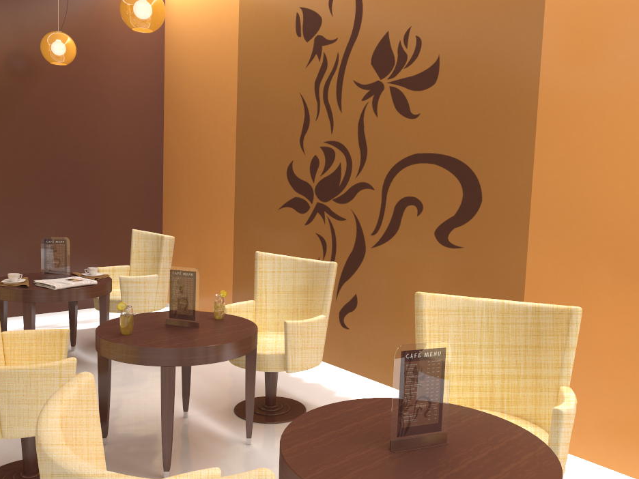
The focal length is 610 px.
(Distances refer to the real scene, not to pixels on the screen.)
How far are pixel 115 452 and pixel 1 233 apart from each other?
339cm

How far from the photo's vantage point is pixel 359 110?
14.5 ft

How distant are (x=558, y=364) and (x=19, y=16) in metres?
5.66

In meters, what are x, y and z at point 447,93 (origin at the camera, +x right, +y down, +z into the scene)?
(0.81, -0.92, 3.81)

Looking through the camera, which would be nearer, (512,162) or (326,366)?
(512,162)

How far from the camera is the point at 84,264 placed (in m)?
6.40

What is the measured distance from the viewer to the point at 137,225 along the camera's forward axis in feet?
22.1

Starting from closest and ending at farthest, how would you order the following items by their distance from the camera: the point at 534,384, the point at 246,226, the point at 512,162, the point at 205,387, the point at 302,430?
the point at 302,430, the point at 534,384, the point at 512,162, the point at 205,387, the point at 246,226

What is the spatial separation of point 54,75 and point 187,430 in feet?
13.4

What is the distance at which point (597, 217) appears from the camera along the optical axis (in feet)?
10.2

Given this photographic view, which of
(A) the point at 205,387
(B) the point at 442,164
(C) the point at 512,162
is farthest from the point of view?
(A) the point at 205,387

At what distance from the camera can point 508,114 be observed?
348 centimetres

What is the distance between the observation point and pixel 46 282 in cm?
445

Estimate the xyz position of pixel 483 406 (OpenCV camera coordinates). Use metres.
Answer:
(0.78, 0.80, 2.87)

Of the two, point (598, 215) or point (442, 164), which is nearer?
point (598, 215)

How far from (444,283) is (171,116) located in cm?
408

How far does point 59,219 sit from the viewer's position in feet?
20.3

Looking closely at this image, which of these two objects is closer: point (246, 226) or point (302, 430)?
point (302, 430)

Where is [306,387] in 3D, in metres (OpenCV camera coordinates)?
(-0.10, 1.10, 4.49)

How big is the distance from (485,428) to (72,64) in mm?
5631

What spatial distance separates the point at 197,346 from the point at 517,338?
5.06 ft

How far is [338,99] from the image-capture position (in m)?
4.60

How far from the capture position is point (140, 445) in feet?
11.2
